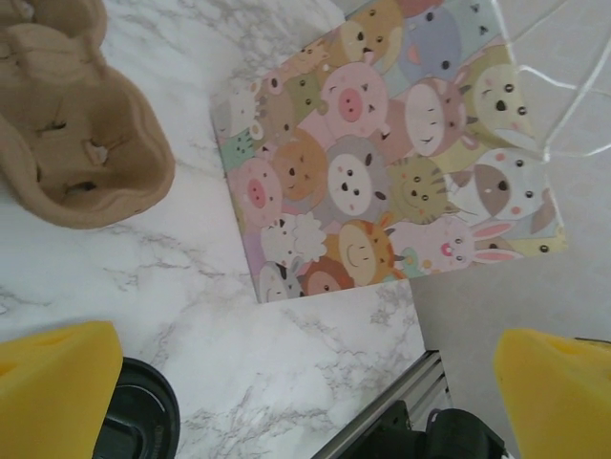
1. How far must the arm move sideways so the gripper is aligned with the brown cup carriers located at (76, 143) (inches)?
6.6 inches to the left.
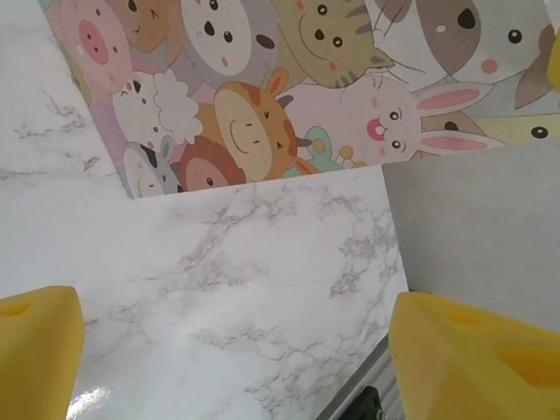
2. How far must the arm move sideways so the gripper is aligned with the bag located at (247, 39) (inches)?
0.1 inches to the right.
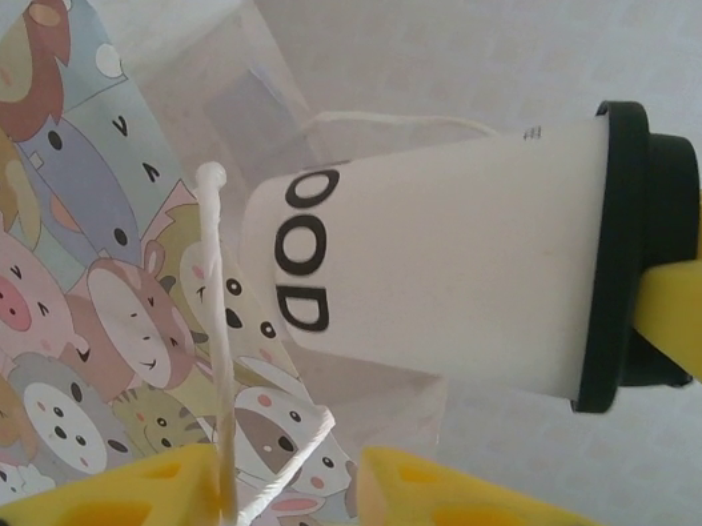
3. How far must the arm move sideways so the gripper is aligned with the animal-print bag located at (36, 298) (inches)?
4.0 inches to the left.
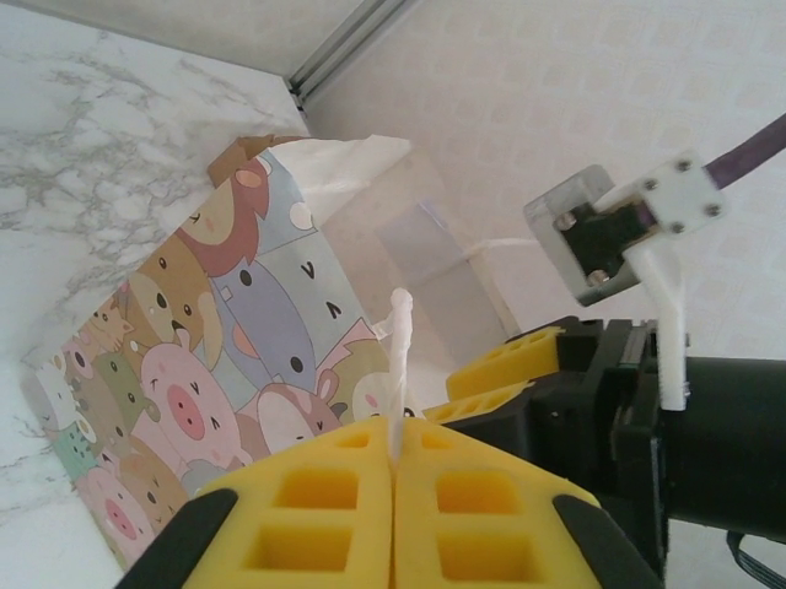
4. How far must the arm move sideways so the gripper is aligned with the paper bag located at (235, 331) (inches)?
2.4 inches to the left.
